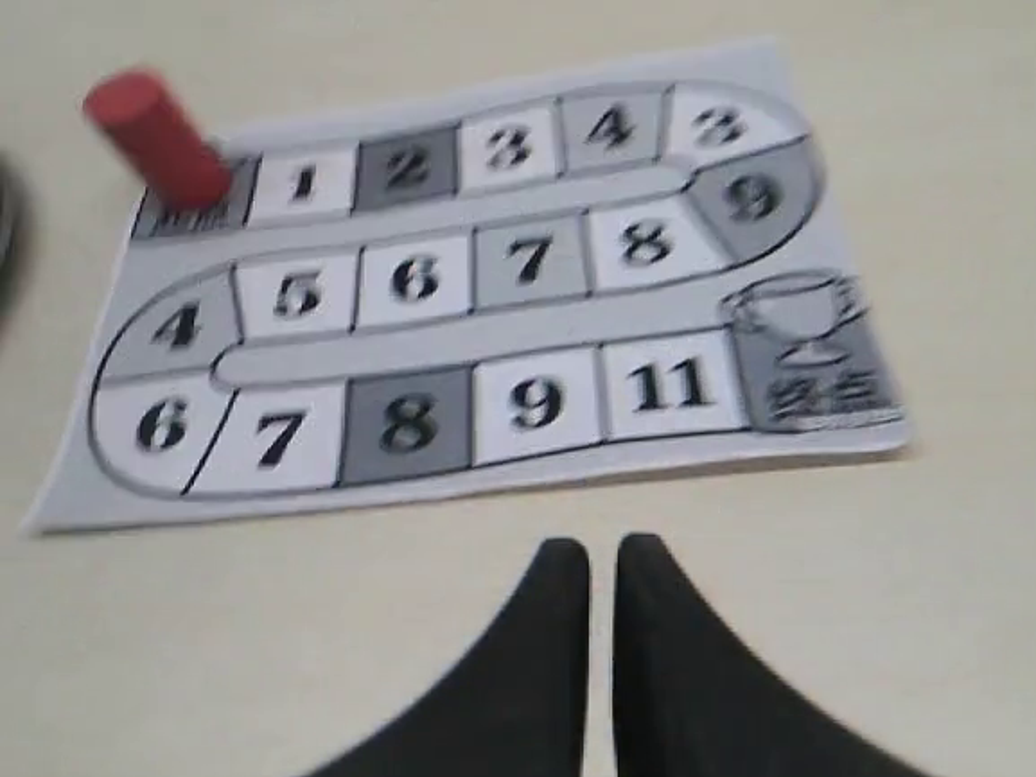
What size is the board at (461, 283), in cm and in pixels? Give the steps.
True size ≈ 29.5 cm
Edge pixels: (100, 322), (844, 243)
Apparent size = sqrt((844 - 100)^2 + (322 - 243)^2) = 748 px
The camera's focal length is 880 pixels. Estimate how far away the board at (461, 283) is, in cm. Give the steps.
Depth = focal length * true size / apparent size = 880 * 29.5 / 748 = 34.7 cm
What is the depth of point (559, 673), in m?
0.080
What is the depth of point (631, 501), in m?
0.281
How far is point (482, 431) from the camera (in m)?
0.304
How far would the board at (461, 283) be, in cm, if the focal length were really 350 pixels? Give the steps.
Depth = focal length * true size / apparent size = 350 * 29.5 / 748 = 13.8 cm
